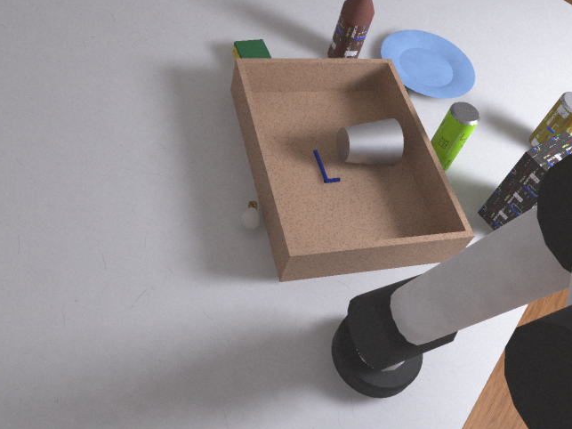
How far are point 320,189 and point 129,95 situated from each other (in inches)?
14.49

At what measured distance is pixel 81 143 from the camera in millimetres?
963

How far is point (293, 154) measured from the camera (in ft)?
3.400

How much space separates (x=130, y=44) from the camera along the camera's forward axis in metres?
1.114

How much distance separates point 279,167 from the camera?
1.013 metres

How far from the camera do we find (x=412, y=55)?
1263 millimetres

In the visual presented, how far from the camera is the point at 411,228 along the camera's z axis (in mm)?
996

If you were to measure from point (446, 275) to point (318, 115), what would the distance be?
569mm

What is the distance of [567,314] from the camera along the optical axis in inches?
14.18

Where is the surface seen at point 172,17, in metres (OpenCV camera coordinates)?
(-0.223, -0.387, 1.182)

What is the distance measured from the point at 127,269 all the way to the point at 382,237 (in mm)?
400

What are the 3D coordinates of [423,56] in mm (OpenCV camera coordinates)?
(294, -337, 1269)

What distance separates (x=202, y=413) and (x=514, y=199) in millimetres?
589

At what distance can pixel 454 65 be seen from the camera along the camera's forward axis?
1269mm

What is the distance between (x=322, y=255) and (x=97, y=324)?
317 millimetres

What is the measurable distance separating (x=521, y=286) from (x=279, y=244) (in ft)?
1.380

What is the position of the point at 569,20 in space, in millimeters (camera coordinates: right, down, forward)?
(712, -486, 1483)

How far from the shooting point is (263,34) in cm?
121.0
